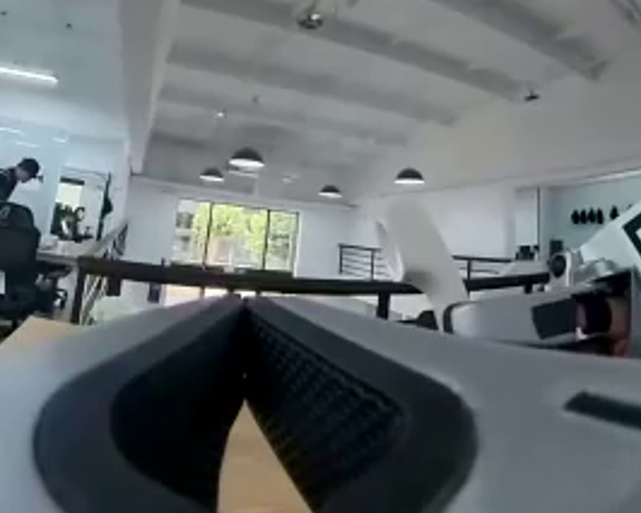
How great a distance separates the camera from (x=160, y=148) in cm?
524.4

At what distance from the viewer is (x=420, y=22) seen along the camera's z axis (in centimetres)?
374.6

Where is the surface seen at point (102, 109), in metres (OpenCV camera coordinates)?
(-3.388, -2.125, 4.660)

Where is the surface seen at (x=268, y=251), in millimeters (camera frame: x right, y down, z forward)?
(-824, -60, 6017)

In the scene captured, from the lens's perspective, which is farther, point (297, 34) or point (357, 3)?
point (297, 34)

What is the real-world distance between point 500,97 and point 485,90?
649 millimetres

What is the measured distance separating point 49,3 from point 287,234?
5008mm

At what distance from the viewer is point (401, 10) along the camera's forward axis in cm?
349.7

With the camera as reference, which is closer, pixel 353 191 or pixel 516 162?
pixel 516 162

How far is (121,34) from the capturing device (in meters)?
1.43

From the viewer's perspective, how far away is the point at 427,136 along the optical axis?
6.45m

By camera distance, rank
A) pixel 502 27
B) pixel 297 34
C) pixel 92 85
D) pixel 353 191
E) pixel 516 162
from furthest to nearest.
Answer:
pixel 353 191 > pixel 516 162 > pixel 92 85 > pixel 297 34 > pixel 502 27

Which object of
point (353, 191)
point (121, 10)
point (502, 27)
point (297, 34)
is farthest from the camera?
point (353, 191)

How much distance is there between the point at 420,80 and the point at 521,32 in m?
1.91

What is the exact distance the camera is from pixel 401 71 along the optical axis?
16.111 ft

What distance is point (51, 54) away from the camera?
13.360 feet

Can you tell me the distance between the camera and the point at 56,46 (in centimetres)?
401.2

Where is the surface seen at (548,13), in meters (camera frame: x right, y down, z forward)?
(2.713, -2.401, 3.263)

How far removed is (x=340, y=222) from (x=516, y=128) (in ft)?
10.79

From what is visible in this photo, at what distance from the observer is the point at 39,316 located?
2.26m

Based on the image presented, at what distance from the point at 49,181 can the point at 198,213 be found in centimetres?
239.1

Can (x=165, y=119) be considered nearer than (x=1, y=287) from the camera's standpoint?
No

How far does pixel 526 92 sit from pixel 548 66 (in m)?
0.79
